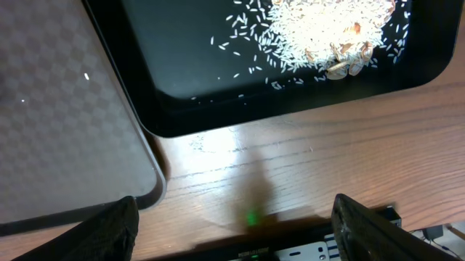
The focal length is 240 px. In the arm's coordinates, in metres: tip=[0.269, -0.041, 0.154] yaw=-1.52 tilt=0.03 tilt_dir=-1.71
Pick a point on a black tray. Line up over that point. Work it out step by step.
Black tray: pixel (219, 109)
Going straight down, the gripper lands at: (226, 95)
Error right in the picture ≈ -0.008 m
Error up in the picture ≈ -0.013 m
Picture right, in the arm's axes = (cos(yaw), sin(yaw)) = (cos(-1.52), sin(-1.52)) = (0.051, -0.999)
Picture up, in the arm's axes = (-sin(yaw), cos(yaw)) = (0.999, 0.051)
Move = error right × picture right + error up × picture up = -0.008 × (0.051, -0.999) + (-0.013) × (0.999, 0.051) = (-0.013, 0.007) m
New position = tip + move = (0.269, -0.041) + (-0.013, 0.007) = (0.256, -0.034) m
Length of the move = √((-0.013)² + 0.007²) = 0.015 m
Already lined up (within 0.02 m)? 0.015 < 0.02, so yes
